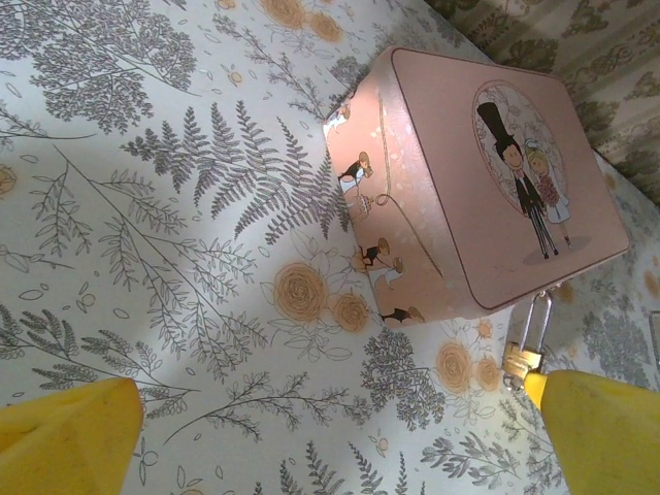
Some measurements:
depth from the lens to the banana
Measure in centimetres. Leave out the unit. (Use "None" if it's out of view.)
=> None
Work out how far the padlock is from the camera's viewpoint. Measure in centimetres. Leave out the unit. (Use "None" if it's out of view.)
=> 34.1
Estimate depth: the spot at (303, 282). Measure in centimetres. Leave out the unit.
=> 27.1
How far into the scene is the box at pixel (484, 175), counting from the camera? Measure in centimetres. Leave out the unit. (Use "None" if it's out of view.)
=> 26.9
